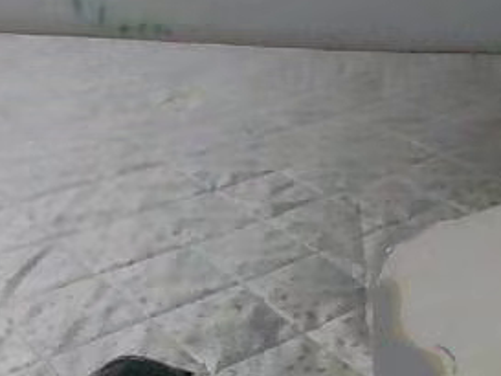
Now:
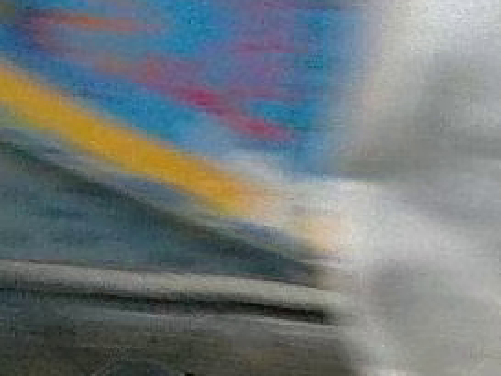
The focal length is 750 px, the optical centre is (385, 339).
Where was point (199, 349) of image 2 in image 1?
out of view
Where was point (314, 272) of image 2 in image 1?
out of view
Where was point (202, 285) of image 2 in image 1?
out of view
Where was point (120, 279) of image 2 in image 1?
out of view
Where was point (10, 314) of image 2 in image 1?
out of view
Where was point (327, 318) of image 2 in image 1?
out of view
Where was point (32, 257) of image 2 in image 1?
out of view
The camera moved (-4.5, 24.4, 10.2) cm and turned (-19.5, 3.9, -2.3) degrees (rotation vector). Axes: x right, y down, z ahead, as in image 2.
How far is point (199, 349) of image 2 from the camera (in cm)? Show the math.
In image 1: out of view, so can't triangulate
Depth by eye ≈ 24.5 cm
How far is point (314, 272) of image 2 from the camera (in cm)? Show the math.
In image 1: out of view, so can't triangulate
Depth by eye ≈ 24.5 cm
